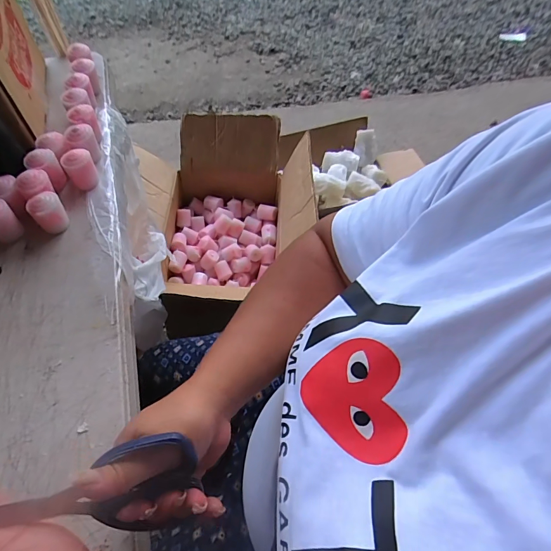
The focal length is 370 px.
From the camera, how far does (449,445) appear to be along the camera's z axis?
18.5 cm

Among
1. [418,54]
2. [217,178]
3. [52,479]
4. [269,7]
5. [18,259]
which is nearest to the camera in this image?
[52,479]

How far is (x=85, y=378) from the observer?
33.3cm

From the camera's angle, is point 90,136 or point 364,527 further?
point 90,136

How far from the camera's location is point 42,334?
0.356 metres

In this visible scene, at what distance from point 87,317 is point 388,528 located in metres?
0.332

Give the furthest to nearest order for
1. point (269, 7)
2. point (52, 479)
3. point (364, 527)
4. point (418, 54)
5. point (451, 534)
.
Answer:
1. point (269, 7)
2. point (418, 54)
3. point (52, 479)
4. point (364, 527)
5. point (451, 534)

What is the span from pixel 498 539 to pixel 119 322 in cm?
34.4

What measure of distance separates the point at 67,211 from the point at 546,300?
48.5cm

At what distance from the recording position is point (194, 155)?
3.188ft

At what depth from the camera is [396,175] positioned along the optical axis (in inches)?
50.28

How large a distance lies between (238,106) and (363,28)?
2.898 feet

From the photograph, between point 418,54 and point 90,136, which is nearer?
point 90,136

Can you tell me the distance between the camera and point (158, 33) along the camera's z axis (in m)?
2.239

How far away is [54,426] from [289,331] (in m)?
0.234

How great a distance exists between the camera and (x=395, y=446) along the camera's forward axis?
20.2 centimetres

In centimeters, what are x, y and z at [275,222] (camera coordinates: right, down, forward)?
(-0.7, -13.6, 101.9)

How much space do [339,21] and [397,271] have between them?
2.474 m

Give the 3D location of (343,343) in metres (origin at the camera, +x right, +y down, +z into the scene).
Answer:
(0.041, 0.044, 0.235)

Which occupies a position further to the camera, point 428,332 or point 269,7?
point 269,7

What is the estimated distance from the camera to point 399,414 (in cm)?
20.5

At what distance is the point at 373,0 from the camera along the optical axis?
2409 mm

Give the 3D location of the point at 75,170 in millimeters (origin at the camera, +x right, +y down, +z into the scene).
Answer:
(-254, -132, 451)
